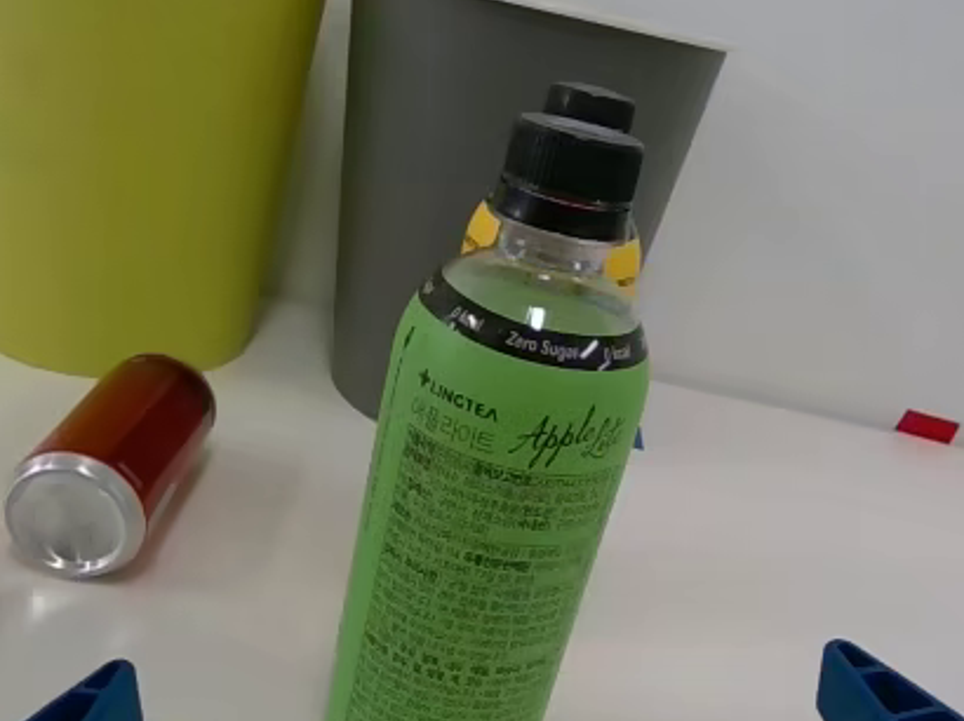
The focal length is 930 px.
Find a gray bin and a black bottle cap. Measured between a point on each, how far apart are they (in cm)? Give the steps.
Gray bin: pixel (436, 97), depth ≈ 41.9 cm
Black bottle cap: pixel (588, 182), depth ≈ 19.2 cm
Gap across the image ≈ 10.4 cm
Depth gap = 41.9 − 19.2 = 22.7 cm
Straight-line distance = √(gap across the image² + depth gap²) = √(10.4² + 22.7²) = 25.0 cm
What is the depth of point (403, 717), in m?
0.237
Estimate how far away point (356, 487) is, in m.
0.450
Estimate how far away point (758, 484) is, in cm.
55.1
